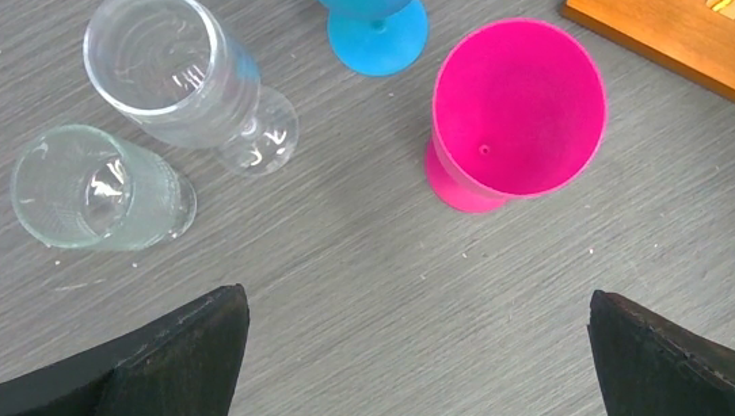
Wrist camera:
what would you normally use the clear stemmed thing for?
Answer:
drinking from
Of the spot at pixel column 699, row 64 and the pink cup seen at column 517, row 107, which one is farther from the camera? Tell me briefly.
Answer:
I think the spot at pixel column 699, row 64.
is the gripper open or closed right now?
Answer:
it's open, with its two fingers spread wide apart.
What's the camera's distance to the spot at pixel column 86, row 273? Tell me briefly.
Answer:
44.4 centimetres or so.
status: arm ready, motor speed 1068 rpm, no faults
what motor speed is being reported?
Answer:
1068 rpm
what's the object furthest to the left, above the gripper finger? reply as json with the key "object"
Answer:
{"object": "clear glass tumbler"}
